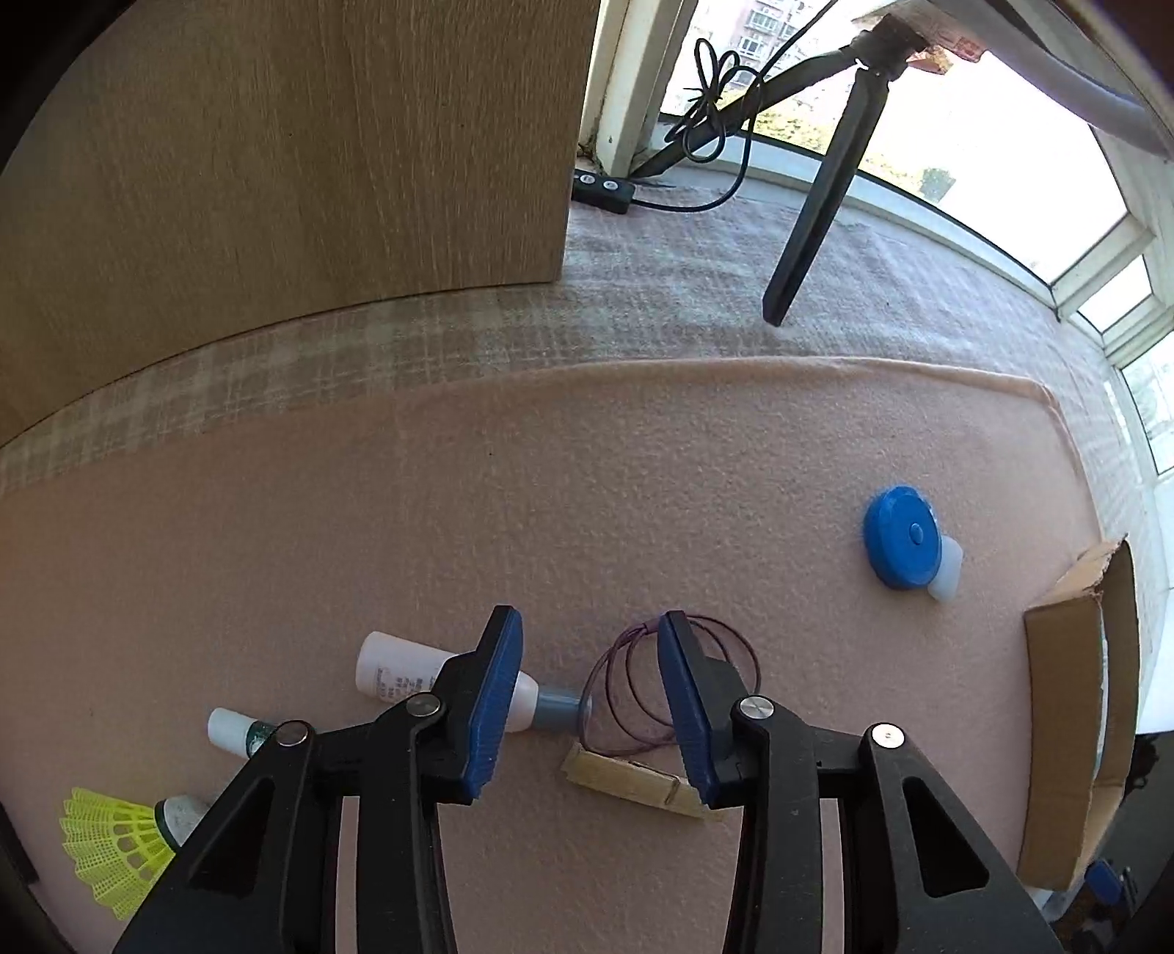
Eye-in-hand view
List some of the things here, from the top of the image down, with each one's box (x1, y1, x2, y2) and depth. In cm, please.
- black inline cable controller: [572, 169, 635, 214]; 21.6 cm
- blue tape measure: [863, 485, 942, 589]; 16.9 cm
- white plastic bottle: [356, 631, 579, 733]; 11.6 cm
- wooden block: [562, 743, 709, 818]; 12.4 cm

